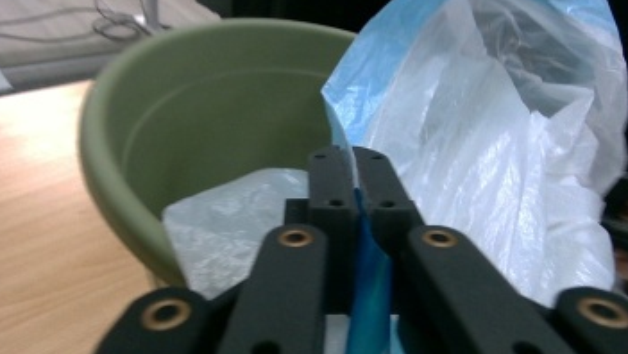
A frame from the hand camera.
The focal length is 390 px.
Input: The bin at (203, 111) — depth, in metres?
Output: 0.233
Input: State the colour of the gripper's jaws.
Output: The gripper's jaws are black.
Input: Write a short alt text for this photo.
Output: A black gripper pinches a crinkled plastic bag beside a round open container on a wooden surface.
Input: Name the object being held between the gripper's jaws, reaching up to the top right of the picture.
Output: a plastic bag
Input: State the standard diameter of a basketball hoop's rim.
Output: 18 inches (about 46 cm)
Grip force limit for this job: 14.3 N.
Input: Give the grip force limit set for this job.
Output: 14.3 N
